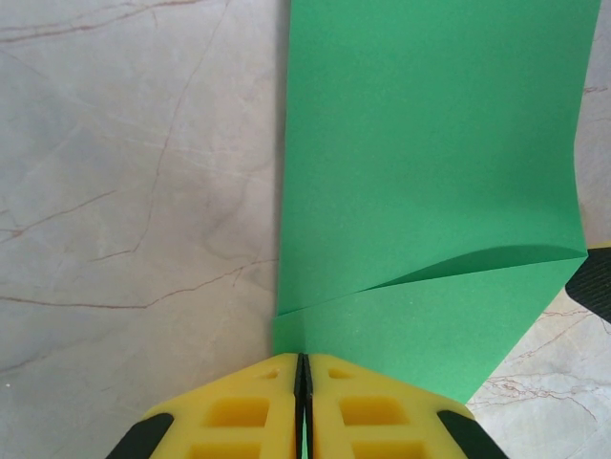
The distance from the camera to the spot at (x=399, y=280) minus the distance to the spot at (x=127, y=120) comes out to 32 mm.
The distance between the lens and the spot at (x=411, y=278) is 100 mm.
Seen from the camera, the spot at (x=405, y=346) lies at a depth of 104 mm.
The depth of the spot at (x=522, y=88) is 101 mm.
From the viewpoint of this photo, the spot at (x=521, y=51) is 98 mm away.
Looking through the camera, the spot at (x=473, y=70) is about 94 mm away.
